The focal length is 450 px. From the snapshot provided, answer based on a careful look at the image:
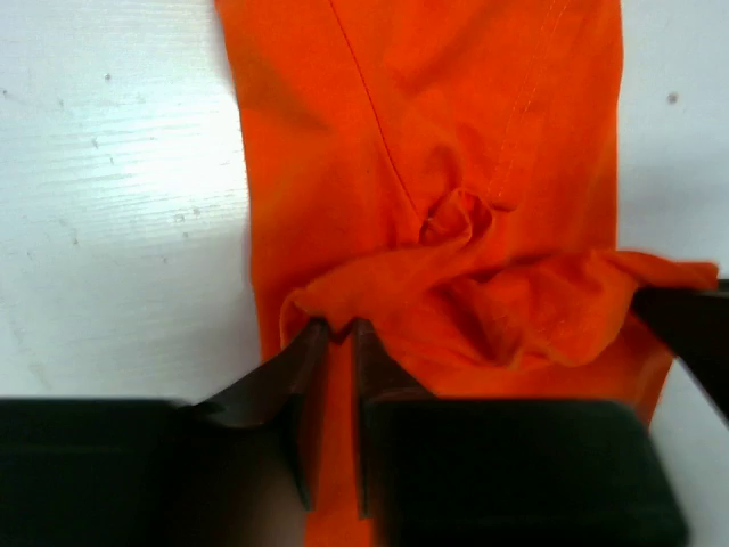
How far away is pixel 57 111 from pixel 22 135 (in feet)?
0.053

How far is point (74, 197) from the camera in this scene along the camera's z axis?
0.181 meters

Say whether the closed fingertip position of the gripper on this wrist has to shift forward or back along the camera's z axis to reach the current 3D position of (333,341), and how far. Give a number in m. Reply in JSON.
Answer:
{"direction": "forward", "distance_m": 0.020}

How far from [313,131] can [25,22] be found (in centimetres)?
11.6

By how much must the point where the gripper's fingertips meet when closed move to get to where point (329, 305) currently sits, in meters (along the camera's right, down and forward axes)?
(-0.004, -0.006, 0.018)

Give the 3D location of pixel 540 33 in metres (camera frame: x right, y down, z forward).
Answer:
(0.085, -0.113, 0.204)

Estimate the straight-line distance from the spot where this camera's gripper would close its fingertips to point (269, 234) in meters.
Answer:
0.059

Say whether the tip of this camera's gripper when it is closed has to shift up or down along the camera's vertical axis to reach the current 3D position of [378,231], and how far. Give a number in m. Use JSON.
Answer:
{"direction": "up", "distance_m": 0.036}

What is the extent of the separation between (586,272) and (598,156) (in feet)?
0.233

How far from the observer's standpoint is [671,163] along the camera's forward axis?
25.1 centimetres

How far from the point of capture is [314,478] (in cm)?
12.0

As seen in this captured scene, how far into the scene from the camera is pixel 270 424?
64 mm

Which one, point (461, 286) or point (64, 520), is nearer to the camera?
point (64, 520)

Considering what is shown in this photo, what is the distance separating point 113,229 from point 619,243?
25.7cm

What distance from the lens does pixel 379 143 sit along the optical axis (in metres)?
0.183

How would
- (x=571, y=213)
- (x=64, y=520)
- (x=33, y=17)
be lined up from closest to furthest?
(x=64, y=520), (x=33, y=17), (x=571, y=213)

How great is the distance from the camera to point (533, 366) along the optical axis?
0.200 meters

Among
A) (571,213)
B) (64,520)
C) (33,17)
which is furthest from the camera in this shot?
(571,213)

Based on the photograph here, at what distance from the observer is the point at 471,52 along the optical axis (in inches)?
7.65

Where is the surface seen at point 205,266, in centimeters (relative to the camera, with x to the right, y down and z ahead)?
(-6.6, -0.5, 19.7)

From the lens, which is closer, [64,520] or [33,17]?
[64,520]

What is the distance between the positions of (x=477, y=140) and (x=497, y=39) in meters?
0.045

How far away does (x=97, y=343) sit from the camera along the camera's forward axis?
0.190m

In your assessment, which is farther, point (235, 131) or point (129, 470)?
point (235, 131)

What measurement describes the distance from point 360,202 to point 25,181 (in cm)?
13.4

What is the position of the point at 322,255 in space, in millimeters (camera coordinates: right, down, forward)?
(-14, -9, 187)

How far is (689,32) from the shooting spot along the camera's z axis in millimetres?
241
